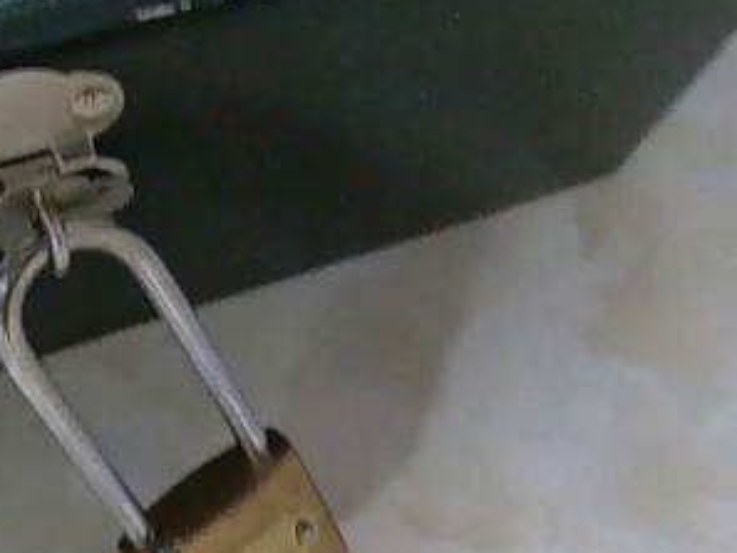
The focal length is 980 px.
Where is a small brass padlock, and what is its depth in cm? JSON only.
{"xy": [241, 541], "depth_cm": 14.4}
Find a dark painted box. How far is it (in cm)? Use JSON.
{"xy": [385, 16], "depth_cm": 10.7}
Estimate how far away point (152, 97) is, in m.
0.106
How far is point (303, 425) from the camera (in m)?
0.173
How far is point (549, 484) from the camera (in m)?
0.175
